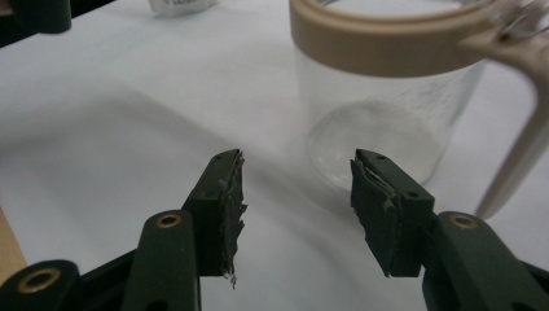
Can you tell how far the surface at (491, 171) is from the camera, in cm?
15.2
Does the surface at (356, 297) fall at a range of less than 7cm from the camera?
Nope
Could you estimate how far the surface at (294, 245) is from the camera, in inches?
5.6
